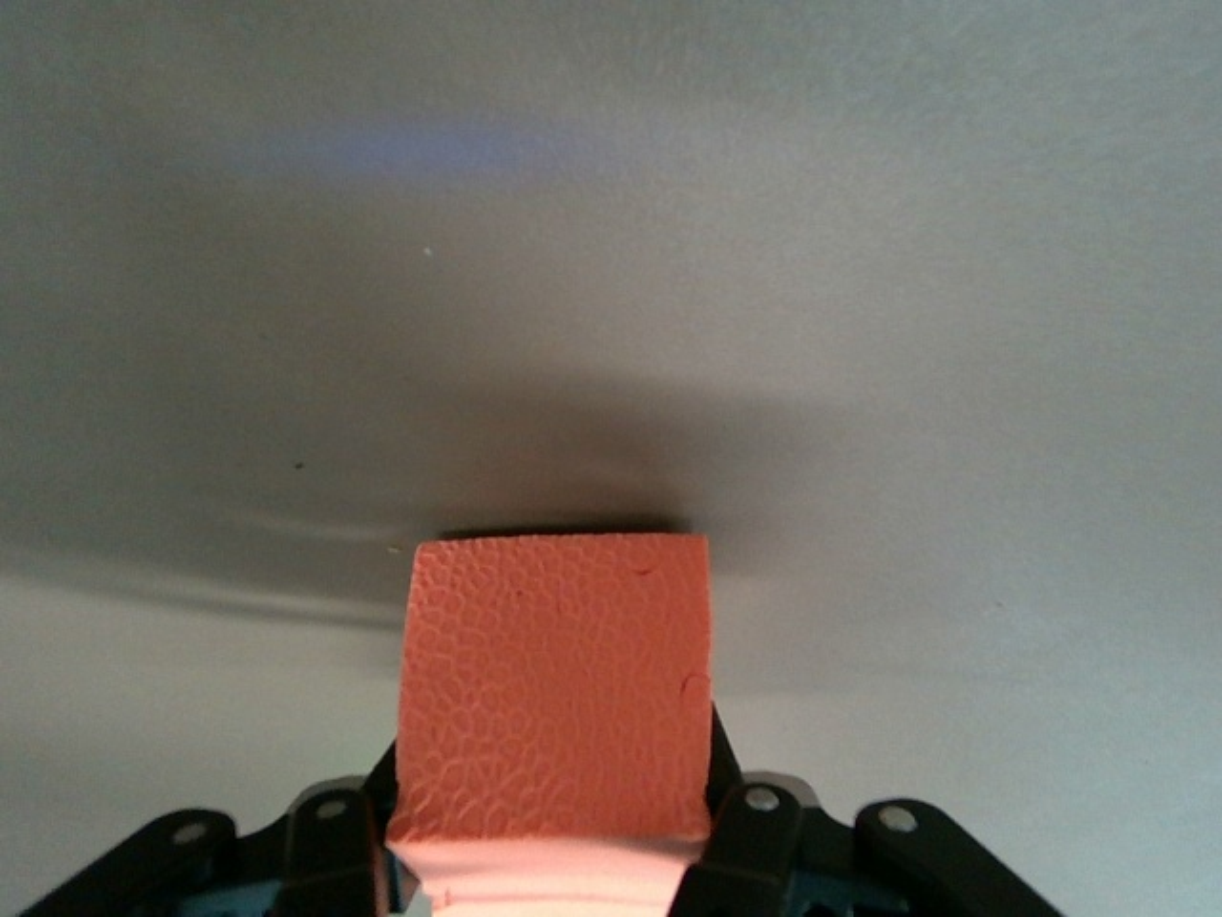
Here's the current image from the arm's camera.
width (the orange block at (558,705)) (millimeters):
53
